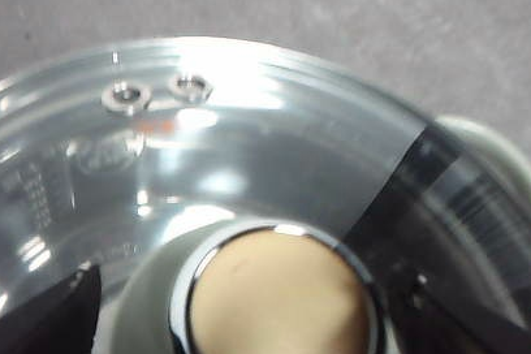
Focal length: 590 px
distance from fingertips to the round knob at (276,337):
2cm.
